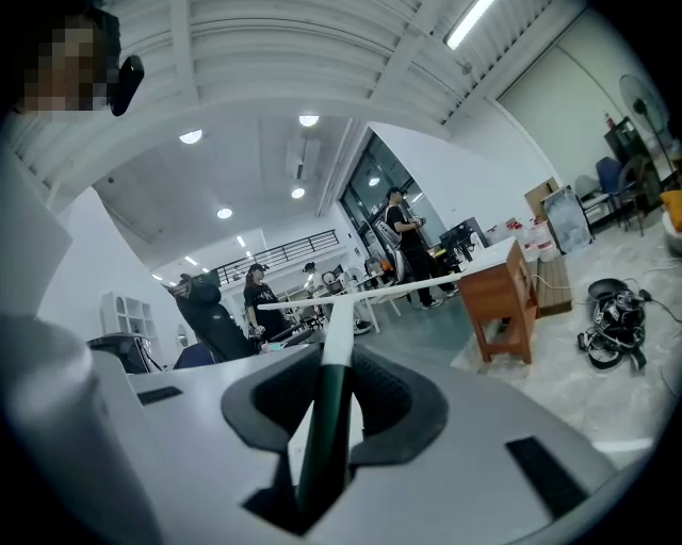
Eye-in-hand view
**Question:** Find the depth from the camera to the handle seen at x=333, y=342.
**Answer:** 0.4ft

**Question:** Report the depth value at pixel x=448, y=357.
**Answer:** 2.9ft

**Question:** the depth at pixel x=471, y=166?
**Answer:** 7.0ft

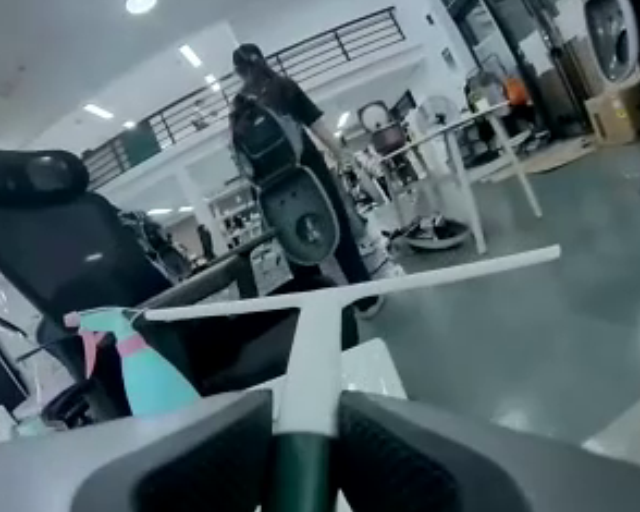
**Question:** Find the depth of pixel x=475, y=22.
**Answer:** 13.1ft

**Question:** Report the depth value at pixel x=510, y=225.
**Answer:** 6.3ft

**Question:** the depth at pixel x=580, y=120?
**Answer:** 10.7ft

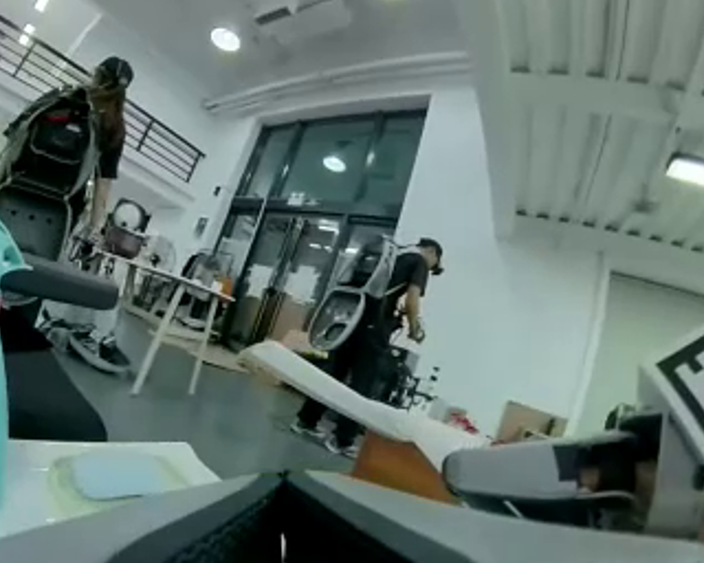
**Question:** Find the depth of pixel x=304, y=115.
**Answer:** 17.8ft

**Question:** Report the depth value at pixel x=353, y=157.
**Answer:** 16.3ft

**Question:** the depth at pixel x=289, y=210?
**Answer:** 16.7ft

